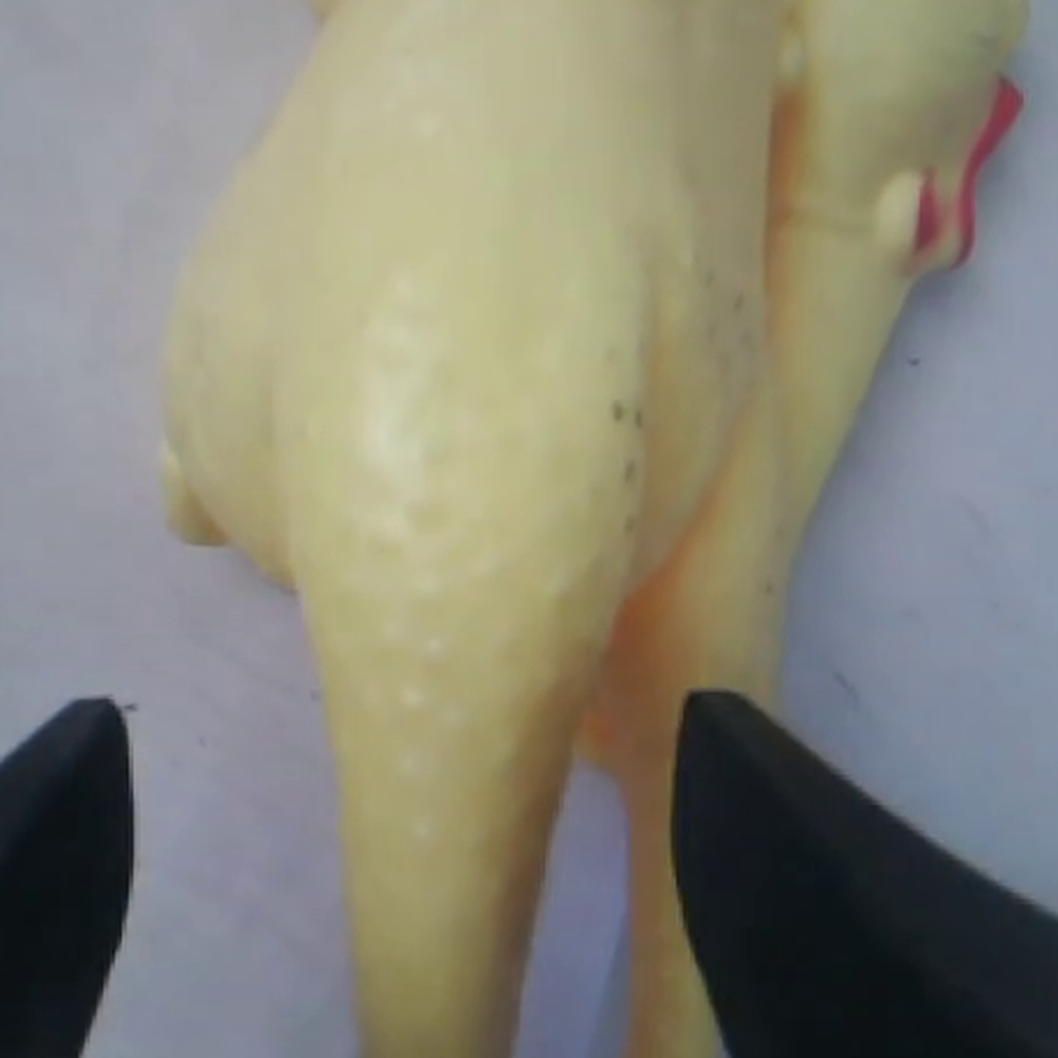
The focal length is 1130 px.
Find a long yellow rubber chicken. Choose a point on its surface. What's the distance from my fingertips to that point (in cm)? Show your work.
Where the fingertips would meet: at (400, 775), depth ≈ 12.0 cm
Long yellow rubber chicken: at (543, 286), depth ≈ 10.7 cm
Ahead = object depth - fingertip depth = 10.7 - 12.0 = -1.3 cm
Right of the fingertips ≈ 1.4 cm
Down from the fingertips ≈ -5.0 cm
Straight-line distance = √(ahead² + right² + down²) = √((-1.3)² + 1.4² + (-5.0)²) = 5.4 cm
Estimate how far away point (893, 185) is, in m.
0.18
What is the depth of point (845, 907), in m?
0.08
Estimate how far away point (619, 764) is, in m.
0.16
